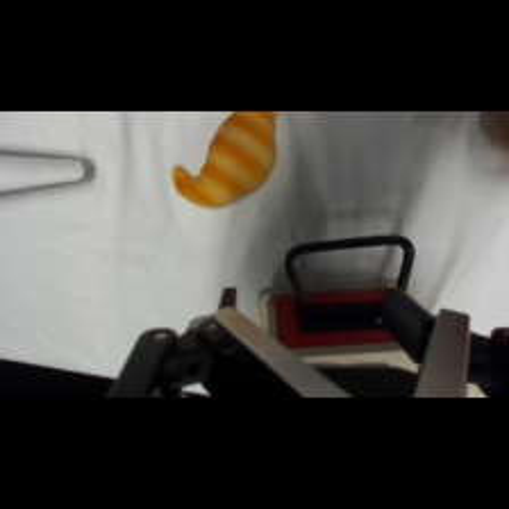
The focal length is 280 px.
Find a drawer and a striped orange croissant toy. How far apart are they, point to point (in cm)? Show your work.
Drawer: at (337, 316), depth ≈ 23.7 cm
Striped orange croissant toy: at (230, 160), depth ≈ 22.0 cm
Difference in the image plane ≈ 15.8 cm
Depth difference = 23.7 - 22.0 = 1.7 cm
Total distance = sqrt(difference in the image plane^2 + depth difference^2) = sqrt(15.8^2 + 1.7^2) = 15.9 cm
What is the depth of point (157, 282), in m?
0.286
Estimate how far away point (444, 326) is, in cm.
10.0
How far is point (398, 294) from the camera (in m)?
0.132
